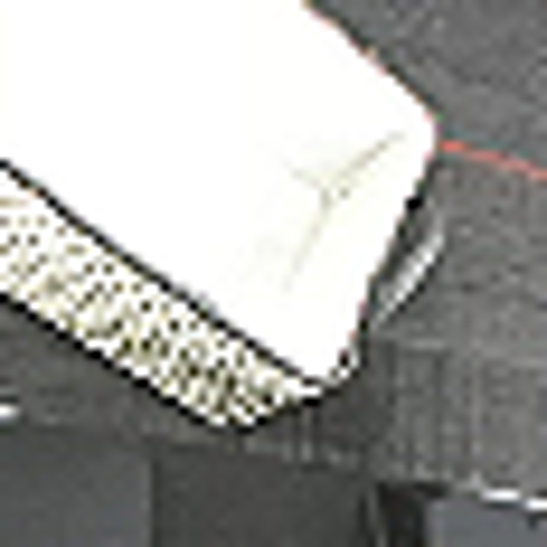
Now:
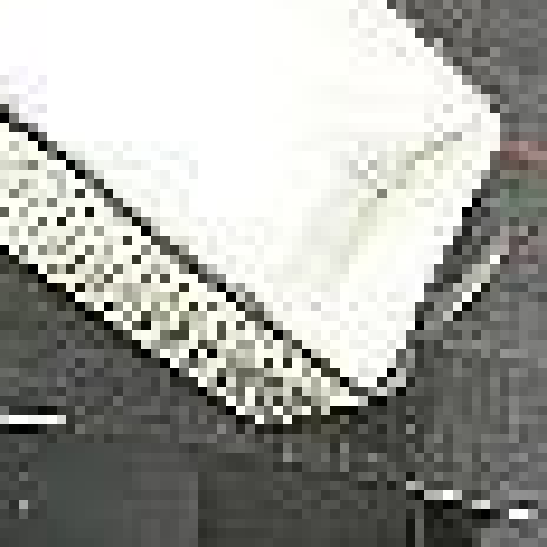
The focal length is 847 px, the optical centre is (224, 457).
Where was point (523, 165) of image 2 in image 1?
[465, 167]
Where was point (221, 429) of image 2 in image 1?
[181, 428]
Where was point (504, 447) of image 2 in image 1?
[465, 438]
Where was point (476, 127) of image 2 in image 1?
[414, 127]
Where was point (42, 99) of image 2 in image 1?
out of view
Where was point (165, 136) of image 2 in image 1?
[114, 154]
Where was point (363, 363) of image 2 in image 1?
[313, 355]
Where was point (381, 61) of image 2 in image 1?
[316, 71]
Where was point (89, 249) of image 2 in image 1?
[41, 259]
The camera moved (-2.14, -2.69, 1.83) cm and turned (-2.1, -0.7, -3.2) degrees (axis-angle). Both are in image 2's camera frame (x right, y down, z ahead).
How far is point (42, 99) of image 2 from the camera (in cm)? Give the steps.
Match in image 1: out of view, so can't triangulate
Depth by eye: about 69.0 cm
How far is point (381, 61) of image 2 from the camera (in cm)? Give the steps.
Match in image 1: (316, 71)
Lens distortion: small
Corrected for the turn = (316, 71) rotated by (2.1, 0.7, 3.2) degrees = (351, 38)
Parallax in x = 351 - 381 = -30 px
Pixels from centre = 351 - 224 = 127 px
Depth = (focal length * move right - pixels from centre * move ahead) / parallax = (847 * (-2.14) - 127 * 1.83) / (-30) = (-1812.58 - 232.41) / (-30) = -2044.99 / (-30) = 68.2 cm
